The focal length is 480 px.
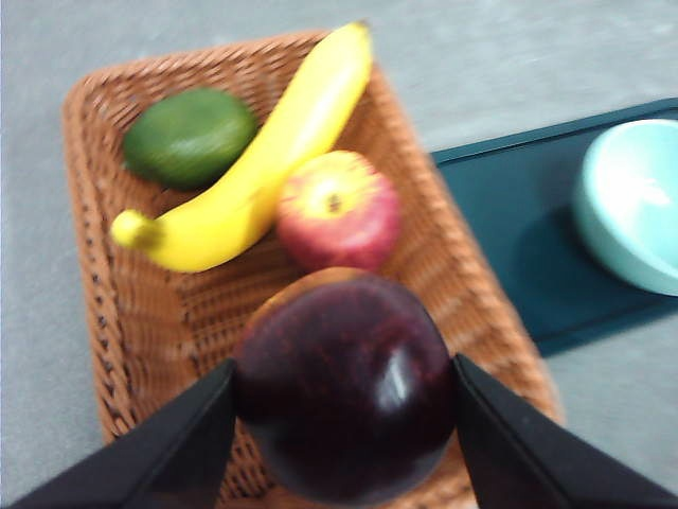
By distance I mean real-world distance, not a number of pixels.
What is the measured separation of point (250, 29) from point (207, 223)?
0.777 feet

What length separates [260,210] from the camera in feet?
0.92

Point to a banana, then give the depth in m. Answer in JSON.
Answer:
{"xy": [254, 171], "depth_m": 0.284}

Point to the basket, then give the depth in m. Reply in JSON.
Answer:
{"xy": [95, 265], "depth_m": 0.240}

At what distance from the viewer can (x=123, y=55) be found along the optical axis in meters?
0.39

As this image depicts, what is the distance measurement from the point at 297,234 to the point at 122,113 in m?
0.15

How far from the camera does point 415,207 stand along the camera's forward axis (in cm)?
28.1

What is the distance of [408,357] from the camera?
4.01 inches

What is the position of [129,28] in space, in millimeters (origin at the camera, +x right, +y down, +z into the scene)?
(-182, -191, 406)

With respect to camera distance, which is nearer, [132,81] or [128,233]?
[128,233]

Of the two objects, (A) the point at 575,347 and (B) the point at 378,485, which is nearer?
(B) the point at 378,485

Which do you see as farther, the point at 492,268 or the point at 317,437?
the point at 492,268

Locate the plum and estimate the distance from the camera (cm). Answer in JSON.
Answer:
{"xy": [344, 386], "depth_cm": 9.8}

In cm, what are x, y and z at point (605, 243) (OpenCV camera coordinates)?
(15.5, -0.7, 29.1)

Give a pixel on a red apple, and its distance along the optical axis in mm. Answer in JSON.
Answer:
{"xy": [340, 208], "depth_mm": 252}

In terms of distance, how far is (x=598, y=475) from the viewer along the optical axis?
72mm

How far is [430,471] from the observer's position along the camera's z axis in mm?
109

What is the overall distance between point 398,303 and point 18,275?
0.942ft

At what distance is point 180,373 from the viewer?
258mm

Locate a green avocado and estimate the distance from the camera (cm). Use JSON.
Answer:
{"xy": [188, 135], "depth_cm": 28.8}

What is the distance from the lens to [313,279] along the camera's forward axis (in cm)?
12.0

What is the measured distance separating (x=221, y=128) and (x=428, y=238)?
141mm
